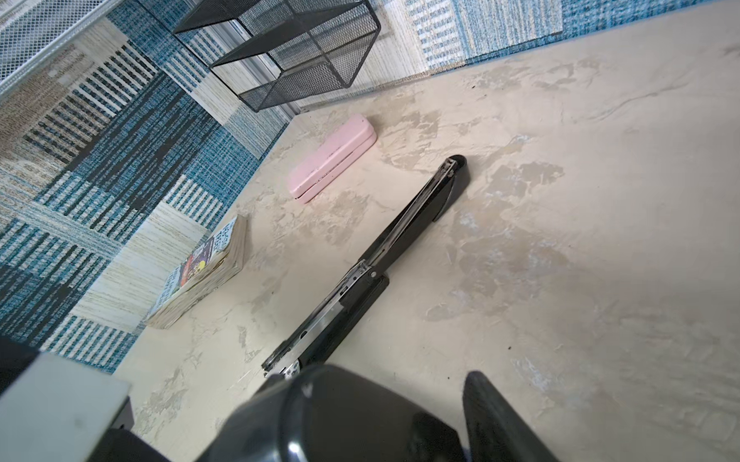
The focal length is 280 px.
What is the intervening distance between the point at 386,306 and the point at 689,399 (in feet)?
0.658

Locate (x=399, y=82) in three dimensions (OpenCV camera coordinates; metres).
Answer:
(0.054, -0.255, 0.513)

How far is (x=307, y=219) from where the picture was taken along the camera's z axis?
43.5 cm

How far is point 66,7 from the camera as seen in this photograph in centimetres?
47.2

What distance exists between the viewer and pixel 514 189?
0.856ft

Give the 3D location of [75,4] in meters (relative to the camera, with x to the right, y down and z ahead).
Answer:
(-0.490, -0.354, 0.479)

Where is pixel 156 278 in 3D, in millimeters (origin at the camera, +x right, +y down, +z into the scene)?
(-475, 99, 633)

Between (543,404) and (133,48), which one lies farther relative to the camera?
(133,48)

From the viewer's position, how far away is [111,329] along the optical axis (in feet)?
1.936

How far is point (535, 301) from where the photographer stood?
0.204 metres

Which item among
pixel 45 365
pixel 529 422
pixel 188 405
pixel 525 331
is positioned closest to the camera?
pixel 45 365

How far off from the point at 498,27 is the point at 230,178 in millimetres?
640

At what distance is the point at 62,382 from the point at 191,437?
1.167ft

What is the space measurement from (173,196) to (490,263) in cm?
68.0

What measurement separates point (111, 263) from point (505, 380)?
727 millimetres

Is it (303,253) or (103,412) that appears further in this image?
(303,253)

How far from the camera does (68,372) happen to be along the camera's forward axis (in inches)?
2.68

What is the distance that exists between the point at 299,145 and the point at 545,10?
0.466m

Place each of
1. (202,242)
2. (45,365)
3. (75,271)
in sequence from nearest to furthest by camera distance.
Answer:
(45,365)
(75,271)
(202,242)

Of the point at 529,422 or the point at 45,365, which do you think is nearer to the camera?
the point at 45,365

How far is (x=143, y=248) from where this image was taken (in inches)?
24.04

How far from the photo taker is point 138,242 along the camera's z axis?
0.604 metres

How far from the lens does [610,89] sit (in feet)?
0.849
